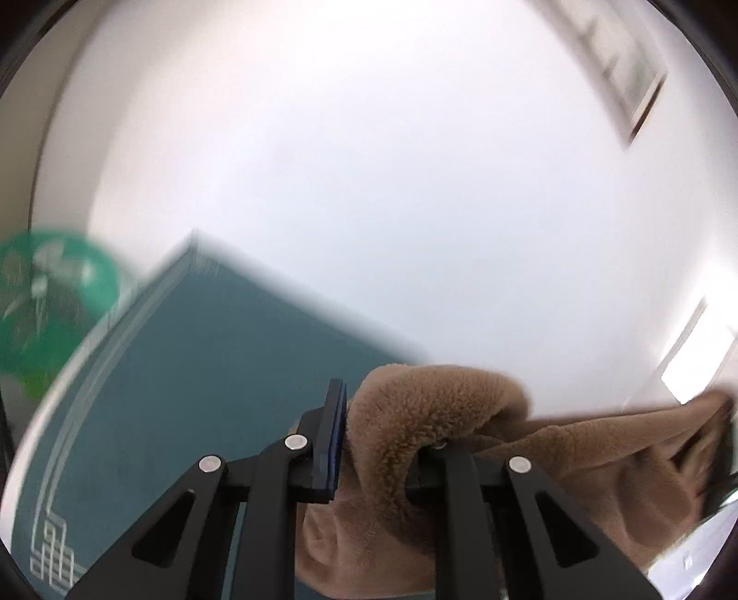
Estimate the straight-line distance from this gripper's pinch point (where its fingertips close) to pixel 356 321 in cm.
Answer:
62.9

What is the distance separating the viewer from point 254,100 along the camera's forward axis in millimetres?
465

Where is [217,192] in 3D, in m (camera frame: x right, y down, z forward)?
(-0.365, -0.297, 0.570)

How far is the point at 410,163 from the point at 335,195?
0.585 feet

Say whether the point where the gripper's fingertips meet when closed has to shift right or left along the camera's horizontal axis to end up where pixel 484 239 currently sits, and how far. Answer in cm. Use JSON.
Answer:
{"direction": "right", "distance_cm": 27.5}

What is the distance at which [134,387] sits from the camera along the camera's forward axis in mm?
287

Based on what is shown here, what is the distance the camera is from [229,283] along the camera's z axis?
0.63 meters

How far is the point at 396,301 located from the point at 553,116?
625 mm

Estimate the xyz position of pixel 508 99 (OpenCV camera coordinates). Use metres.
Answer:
(0.303, -0.464, 0.422)

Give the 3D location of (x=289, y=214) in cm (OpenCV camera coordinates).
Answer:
(-18.0, -23.0, 60.6)

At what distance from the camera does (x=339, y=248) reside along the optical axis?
0.65 m

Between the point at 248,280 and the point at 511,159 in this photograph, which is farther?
the point at 248,280

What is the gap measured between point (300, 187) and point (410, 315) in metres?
0.42

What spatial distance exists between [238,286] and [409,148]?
0.51 m

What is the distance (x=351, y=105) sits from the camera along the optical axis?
1.546 ft

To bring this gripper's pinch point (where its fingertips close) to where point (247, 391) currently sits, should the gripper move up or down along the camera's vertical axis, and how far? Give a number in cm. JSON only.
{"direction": "down", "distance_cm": 9.7}

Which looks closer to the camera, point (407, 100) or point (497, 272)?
point (407, 100)

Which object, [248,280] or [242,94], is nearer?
[242,94]

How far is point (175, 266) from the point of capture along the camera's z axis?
53.5 cm

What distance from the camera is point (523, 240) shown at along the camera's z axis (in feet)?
1.98

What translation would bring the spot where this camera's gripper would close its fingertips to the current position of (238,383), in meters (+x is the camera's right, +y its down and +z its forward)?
(-0.222, 0.083, 0.308)

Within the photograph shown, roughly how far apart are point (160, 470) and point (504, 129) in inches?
32.95

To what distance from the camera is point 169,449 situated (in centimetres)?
26.7

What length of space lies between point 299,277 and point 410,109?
1.561 feet

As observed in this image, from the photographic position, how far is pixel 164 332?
1.311 ft
